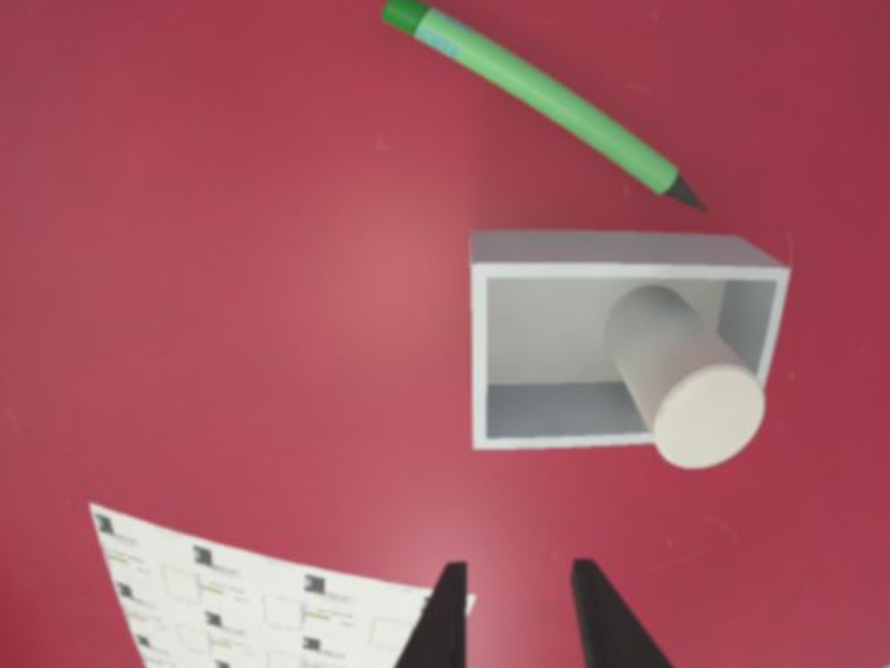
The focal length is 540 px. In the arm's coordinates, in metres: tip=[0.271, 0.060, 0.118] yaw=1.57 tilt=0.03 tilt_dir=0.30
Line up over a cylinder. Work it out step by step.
Cylinder: pixel (684, 378)
Going straight down, the gripper lands at: (494, 347)
Offset right in the picture ≈ 0.044 m
Offset up in the picture ≈ 0.020 m (measured parallel to the ground, though from here the point appears below the landing spot)
Picture right, in the arm's axes = (cos(yaw), sin(yaw)) = (cos(1.57), sin(1.57)) = (0.001, 1.000)
Picture up, in the arm's axes = (-sin(yaw), cos(yaw)) = (-1.000, 0.001)
Move = offset right · picture right + offset up · picture up = 0.044 · (0.001, 1.000) + 0.020 · (-1.000, 0.001) = (-0.020, 0.044) m
New position = tip + move = (0.271, 0.060) + (-0.020, 0.044) = (0.251, 0.104) m
Distance to move = √((-0.020)² + 0.044²) = 0.048 m
Lined up to begin with (within 0.02 m)? 0.048 ≥ 0.02, so no
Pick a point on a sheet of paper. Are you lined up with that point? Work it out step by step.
Sheet of paper: pixel (256, 637)
Going straight down, the gripper lands at: (494, 347)
Offset right in the picture ≈ -0.136 m
Offset up in the picture ≈ -0.195 m
Picture right, in the arm's axes = (cos(yaw), sin(yaw)) = (cos(1.57), sin(1.57)) = (0.001, 1.000)
Picture up, in the arm's axes = (-sin(yaw), cos(yaw)) = (-1.000, 0.001)
Move = offset right · picture right + offset up · picture up = -0.136 · (0.001, 1.000) + (-0.195) · (-1.000, 0.001) = (0.195, -0.136) m
New position = tip + move = (0.271, 0.060) + (0.195, -0.136) = (0.466, -0.076) m
Distance to move = √(0.195² + (-0.136)²) = 0.238 m
Lined up (within 0.02 m)? 0.238 ≥ 0.02, so no
